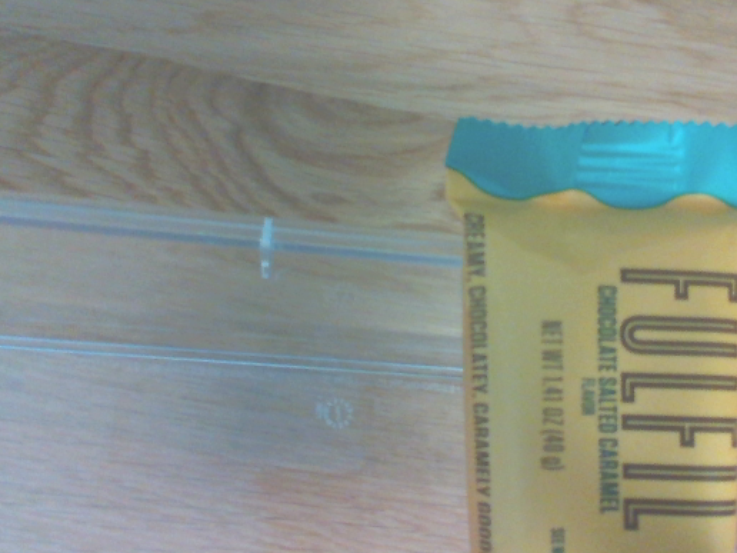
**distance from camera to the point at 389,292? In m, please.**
0.238 metres or so.

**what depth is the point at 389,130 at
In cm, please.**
It's 24.8 centimetres away.

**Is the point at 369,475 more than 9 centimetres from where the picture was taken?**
yes

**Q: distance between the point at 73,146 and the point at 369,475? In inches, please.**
The distance is about 4.6 inches.

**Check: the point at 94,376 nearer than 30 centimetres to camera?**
yes

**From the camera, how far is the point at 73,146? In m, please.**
That's 0.236 metres.

